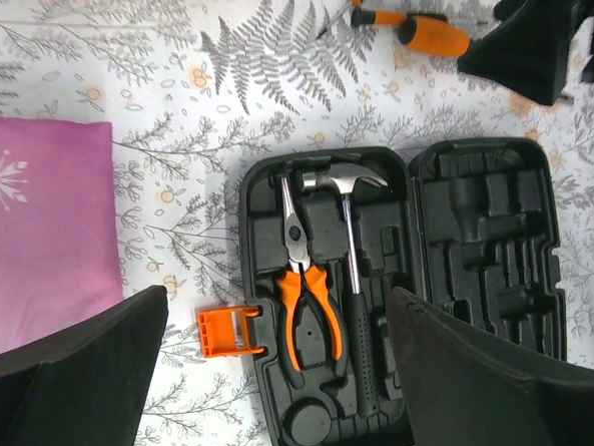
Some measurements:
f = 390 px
Where would you grab the black tool case at (459, 231), its left or right side, to pull it in toward the middle of the image? Format: JSON Answer: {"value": "left"}
If the next step is grabbing the handle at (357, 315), which way, right or left in the camera image, should the gripper head? Format: JSON Answer: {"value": "right"}
